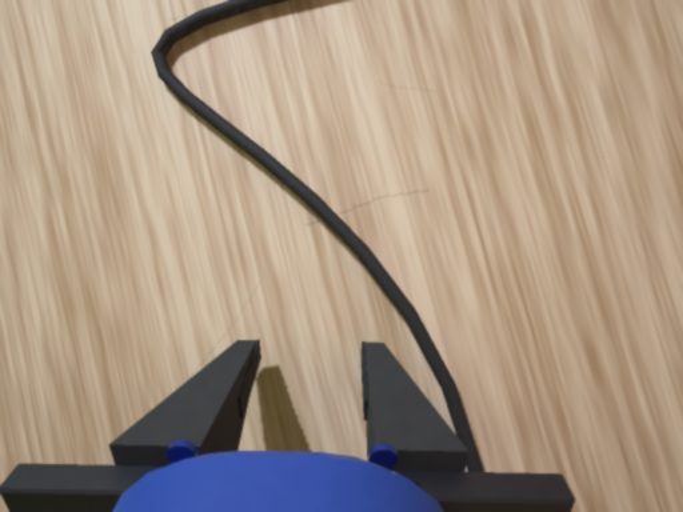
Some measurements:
1. what is distance between the spot at pixel (419, 186) and the spot at pixel (316, 304)
(A) 0.049 m
(B) 0.095 m
(A)
2. From where this photo was taken, how far away is the spot at pixel (316, 304)?
(A) 0.276 m
(B) 0.131 m
(C) 0.583 m
(D) 0.062 m
(B)
3. In three-dimensional space, how far apart are the spot at pixel (442, 136) and the spot at pixel (400, 142)?
0.013 m.
